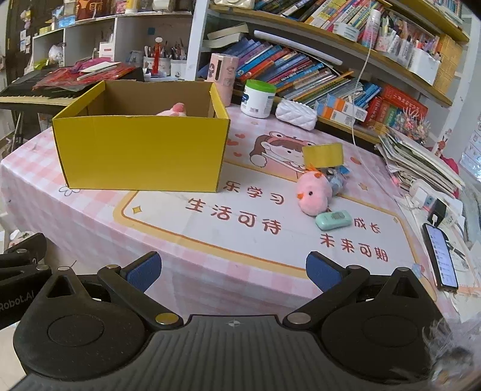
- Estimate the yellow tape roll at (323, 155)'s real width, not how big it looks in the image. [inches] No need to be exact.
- ~2 in
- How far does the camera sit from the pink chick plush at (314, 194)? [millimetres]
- ~318 mm
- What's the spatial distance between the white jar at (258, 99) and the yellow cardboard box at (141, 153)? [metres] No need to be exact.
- ~0.43 m
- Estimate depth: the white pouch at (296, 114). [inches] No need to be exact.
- ~24 in
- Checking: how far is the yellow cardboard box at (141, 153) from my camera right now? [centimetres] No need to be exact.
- ~27 cm
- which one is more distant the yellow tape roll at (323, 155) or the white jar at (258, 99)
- the white jar
